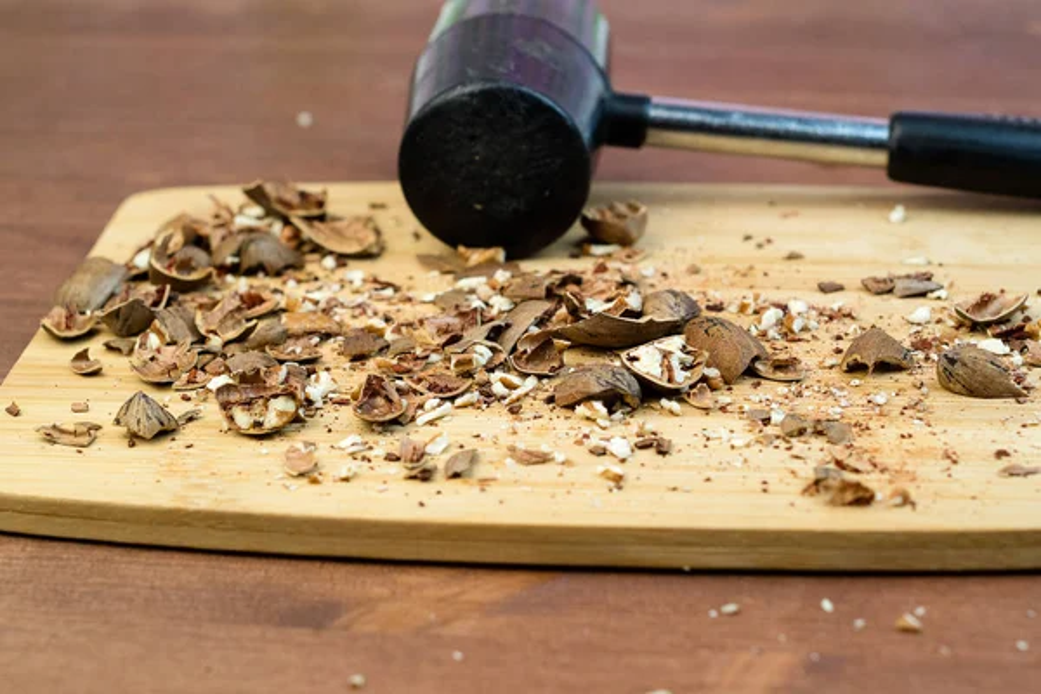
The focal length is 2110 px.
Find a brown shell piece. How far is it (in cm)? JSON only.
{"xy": [616, 330], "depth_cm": 55.3}
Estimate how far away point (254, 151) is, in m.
0.730
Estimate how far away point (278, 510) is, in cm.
49.0
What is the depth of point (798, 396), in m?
0.531
